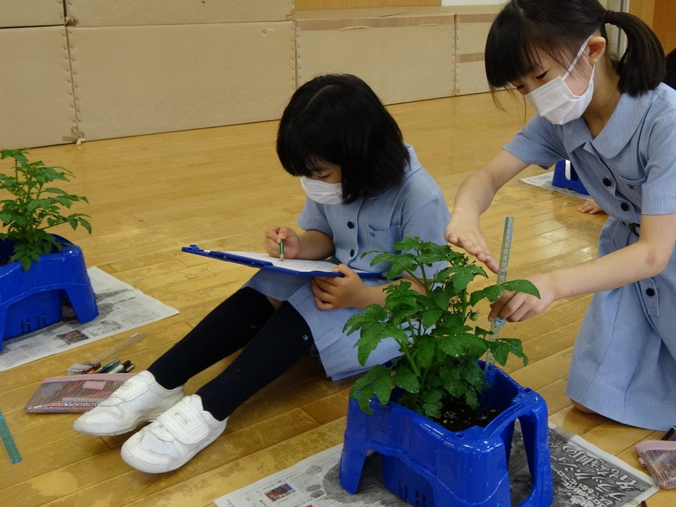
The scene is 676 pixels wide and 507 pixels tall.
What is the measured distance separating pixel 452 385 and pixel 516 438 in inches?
11.4

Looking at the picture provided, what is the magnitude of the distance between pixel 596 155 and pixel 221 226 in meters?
1.40

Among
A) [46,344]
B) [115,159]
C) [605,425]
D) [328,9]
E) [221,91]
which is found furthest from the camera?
[328,9]

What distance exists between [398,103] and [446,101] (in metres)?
0.33

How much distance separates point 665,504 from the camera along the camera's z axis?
110 centimetres

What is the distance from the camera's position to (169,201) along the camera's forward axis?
2.68 m

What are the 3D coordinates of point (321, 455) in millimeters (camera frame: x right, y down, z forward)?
(-28, 335, 1235)

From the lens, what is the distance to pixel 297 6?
180 inches

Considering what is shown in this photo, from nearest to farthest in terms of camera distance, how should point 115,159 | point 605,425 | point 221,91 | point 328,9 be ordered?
point 605,425 < point 115,159 < point 221,91 < point 328,9

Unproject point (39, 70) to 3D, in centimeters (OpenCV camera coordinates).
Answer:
(-135, -83, 337)

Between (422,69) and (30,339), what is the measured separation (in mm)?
3561

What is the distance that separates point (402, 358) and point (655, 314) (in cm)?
52

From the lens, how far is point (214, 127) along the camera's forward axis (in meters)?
3.95

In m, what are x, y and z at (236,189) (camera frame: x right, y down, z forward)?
(-0.39, -0.24, 2.82)

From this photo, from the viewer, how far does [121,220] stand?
2453mm

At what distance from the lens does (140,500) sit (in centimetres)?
114

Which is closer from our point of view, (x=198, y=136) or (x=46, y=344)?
(x=46, y=344)

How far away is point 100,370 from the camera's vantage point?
1.50 m

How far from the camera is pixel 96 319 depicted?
1740 mm

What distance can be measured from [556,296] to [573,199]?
1695mm

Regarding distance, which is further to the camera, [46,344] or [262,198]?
[262,198]

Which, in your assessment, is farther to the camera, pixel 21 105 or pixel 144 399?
pixel 21 105

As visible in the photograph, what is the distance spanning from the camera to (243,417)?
4.47 feet
